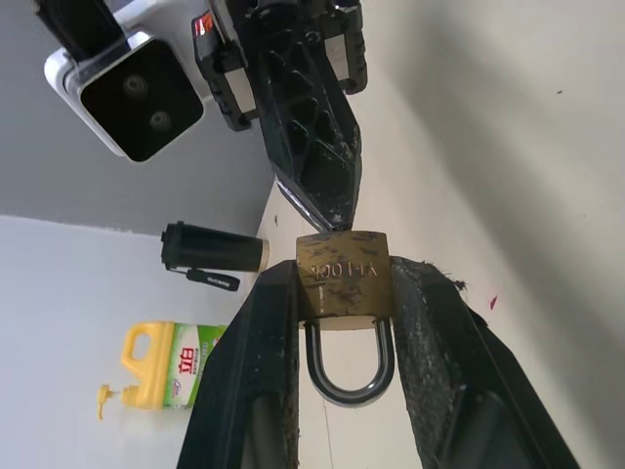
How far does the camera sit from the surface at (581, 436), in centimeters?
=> I'd estimate 12.9 cm.
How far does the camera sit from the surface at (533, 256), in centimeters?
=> I'd estimate 15.6 cm.
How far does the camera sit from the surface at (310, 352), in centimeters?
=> I'd estimate 9.8 cm.
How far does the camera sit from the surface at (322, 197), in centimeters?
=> I'd estimate 11.1 cm.
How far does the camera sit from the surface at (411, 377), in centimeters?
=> I'd estimate 8.0 cm.
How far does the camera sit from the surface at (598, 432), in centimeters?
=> I'd estimate 12.4 cm.
